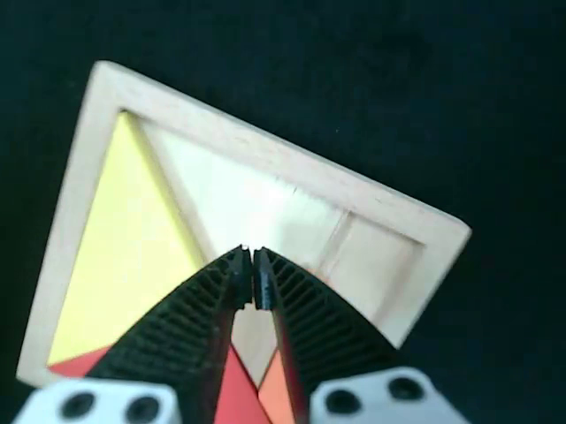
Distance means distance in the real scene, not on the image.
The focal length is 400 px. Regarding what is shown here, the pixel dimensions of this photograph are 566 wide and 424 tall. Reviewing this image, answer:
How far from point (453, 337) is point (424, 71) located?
0.092 m

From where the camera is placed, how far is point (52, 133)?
0.412ft

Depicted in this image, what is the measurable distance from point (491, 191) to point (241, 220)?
3.13 inches

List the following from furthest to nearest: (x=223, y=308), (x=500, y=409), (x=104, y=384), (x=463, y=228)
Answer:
(x=500, y=409) > (x=463, y=228) > (x=223, y=308) > (x=104, y=384)

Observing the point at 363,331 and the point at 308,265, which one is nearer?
the point at 363,331

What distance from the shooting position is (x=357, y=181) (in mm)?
120

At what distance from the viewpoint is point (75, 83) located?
121mm

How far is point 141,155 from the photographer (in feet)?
0.403

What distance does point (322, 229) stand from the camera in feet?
0.430

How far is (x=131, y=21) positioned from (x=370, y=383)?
112 mm

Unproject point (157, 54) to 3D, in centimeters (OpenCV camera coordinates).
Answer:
(-3.5, -4.4, 11.8)

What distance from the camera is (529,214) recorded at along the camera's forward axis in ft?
0.422

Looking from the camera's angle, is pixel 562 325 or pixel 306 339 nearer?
pixel 306 339

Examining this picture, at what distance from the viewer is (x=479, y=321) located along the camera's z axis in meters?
0.140

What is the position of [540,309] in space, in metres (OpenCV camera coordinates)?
(0.090, 0.036, 0.138)

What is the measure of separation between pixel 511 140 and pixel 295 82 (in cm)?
6.7

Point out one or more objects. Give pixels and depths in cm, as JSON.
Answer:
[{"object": "yellow triangle", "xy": [116, 239], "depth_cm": 13.1}]

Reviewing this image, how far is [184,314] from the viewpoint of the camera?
0.097 meters
